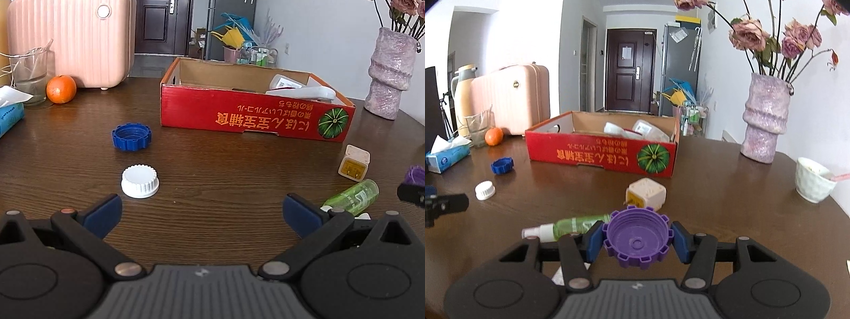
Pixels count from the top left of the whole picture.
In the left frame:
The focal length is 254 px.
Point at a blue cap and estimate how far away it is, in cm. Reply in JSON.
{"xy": [131, 137], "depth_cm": 33.5}
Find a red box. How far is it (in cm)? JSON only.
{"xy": [255, 118], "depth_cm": 37.9}
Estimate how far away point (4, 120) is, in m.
0.31
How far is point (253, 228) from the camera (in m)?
0.22
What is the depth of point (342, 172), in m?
0.31
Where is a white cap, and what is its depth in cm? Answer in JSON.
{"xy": [140, 181], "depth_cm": 24.9}
